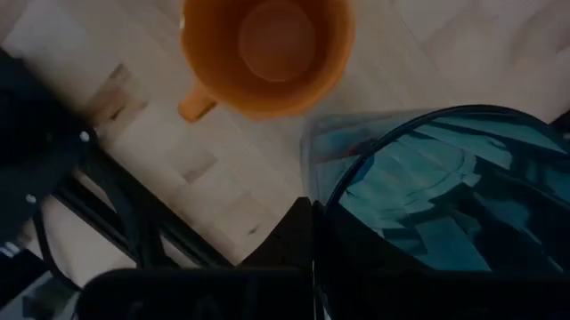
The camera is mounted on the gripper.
Query: Please verify whether the lens is less than 60 centimetres from point (241, 200).
Result: Yes.
Query: Point to the orange mug.
Result: (268, 53)
Query: Can you see whether point (114, 66) or point (99, 194) is farther from the camera? Use a full sentence.
Result: Depth comparison of point (114, 66) and point (99, 194): the farther is point (99, 194).
